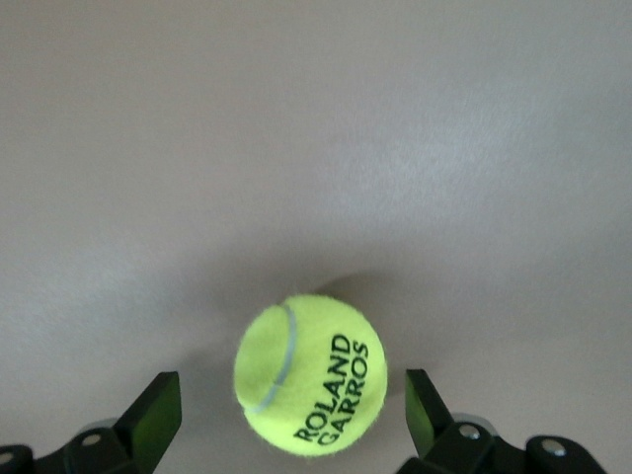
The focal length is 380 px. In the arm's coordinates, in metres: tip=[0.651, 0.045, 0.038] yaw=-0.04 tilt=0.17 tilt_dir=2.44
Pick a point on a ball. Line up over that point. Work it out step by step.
Ball: at (310, 373)
Going straight down, the gripper lands at: (293, 377)
Error right in the picture ≈ 0.009 m
Error up in the picture ≈ 0.005 m
Picture right, in the arm's axes = (cos(yaw), sin(yaw)) = (cos(-0.04), sin(-0.04)) = (0.999, -0.040)
Picture up, in the arm's axes = (-sin(yaw), cos(yaw)) = (0.040, 0.999)
Move = error right * picture right + error up * picture up = 0.009 * (0.999, -0.040) + 0.005 * (0.040, 0.999) = (0.009, 0.005) m
Target = tip + move = (0.651, 0.045) + (0.009, 0.005) = (0.660, 0.050) m
Length of the move = sqrt(0.009^2 + 0.005^2) = 0.010 m
Lined up already (within 0.02 m)? 0.010 < 0.02, so yes
